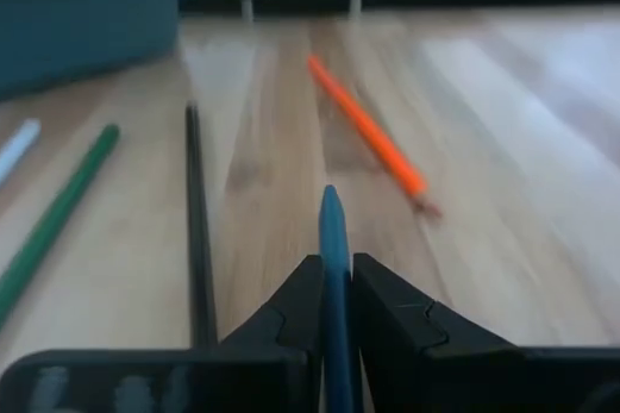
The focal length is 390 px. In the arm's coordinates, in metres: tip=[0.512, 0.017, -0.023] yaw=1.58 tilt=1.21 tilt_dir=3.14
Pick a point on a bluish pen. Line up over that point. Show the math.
Bluish pen: pixel (332, 242)
Where the gripper would land: (337, 265)
Gap right in the image ~ -0.002 m
Gap up in the image ~ 0.002 m
Image right, in the arm's axes = (cos(yaw), sin(yaw)) = (cos(1.58), sin(1.58)) = (-0.009, 1.000)
Image up, in the arm's axes = (-sin(yaw), cos(yaw)) = (-1.000, -0.009)
Move = gap right * image right + gap up * image up = -0.002 * (-0.009, 1.000) + 0.002 * (-1.000, -0.009) = (-0.002, -0.002) m
Target = tip + move = (0.512, 0.017) + (-0.002, -0.002) = (0.510, 0.015) m
Length of the move = sqrt((-0.002)**2 + (-0.002)**2) = 0.003 m
Lined up already (within 0.02 m)? 0.003 < 0.02, so yes
